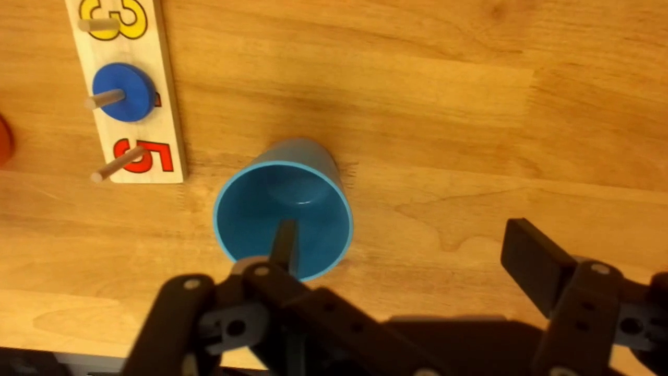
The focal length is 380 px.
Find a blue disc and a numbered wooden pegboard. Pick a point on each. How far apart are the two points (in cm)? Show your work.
Blue disc: at (138, 97), depth ~ 25.1 cm
Numbered wooden pegboard: at (141, 53), depth ~ 24.9 cm
Difference in the image plane ~ 2.9 cm
Depth difference = 25.1 - 24.9 = 0.2 cm
Distance = sqrt(difference in the image plane**2 + depth difference**2) = sqrt(2.9**2 + 0.2**2) = 2.9 cm
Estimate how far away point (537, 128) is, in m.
0.272
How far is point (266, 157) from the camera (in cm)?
21.3
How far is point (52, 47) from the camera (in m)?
0.258
